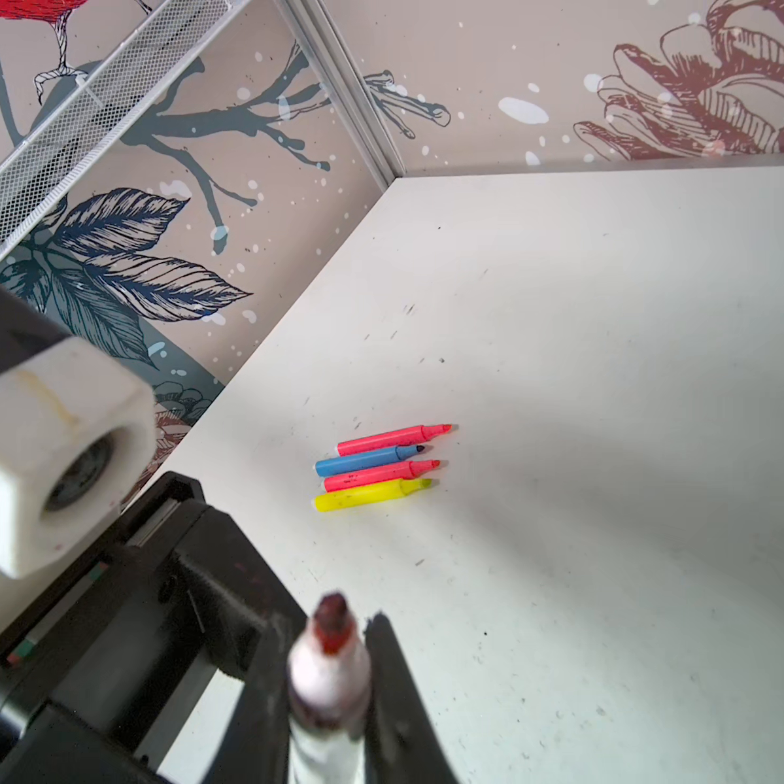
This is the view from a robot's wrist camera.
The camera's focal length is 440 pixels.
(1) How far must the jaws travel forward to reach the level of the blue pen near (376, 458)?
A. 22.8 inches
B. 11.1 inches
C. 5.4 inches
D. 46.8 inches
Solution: B
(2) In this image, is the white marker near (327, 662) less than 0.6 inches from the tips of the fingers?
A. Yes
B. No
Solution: B
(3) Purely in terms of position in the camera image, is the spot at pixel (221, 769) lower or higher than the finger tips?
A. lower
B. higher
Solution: A
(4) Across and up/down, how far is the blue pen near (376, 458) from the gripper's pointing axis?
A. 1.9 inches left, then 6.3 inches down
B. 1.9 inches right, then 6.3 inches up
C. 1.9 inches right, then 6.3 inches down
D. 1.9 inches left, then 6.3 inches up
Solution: C
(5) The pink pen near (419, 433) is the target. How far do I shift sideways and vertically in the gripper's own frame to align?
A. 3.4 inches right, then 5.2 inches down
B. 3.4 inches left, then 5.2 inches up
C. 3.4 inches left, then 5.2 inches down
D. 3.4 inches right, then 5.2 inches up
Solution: A
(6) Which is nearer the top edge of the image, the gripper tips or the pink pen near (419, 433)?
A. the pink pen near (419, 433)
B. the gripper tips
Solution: A
